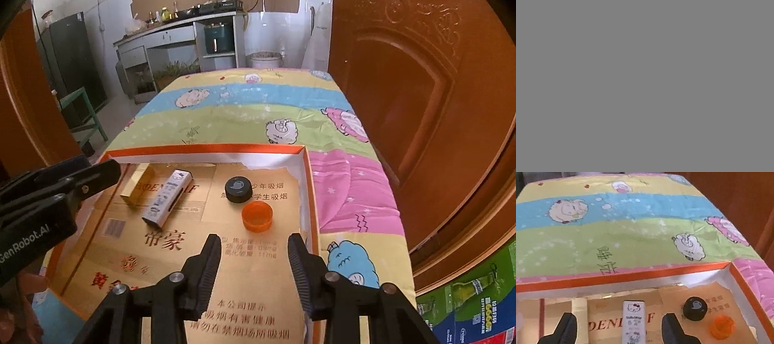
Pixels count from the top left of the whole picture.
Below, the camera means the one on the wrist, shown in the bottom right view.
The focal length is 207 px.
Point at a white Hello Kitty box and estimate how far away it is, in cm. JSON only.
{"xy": [634, 332], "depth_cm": 20.5}
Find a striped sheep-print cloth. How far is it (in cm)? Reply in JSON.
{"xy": [610, 229], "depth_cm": 36.3}
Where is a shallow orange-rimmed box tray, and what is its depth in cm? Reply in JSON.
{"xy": [618, 280], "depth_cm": 24.4}
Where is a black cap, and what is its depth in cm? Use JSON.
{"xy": [695, 307], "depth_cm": 23.0}
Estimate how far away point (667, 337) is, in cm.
10.5
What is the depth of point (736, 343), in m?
0.204
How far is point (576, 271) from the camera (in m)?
0.285
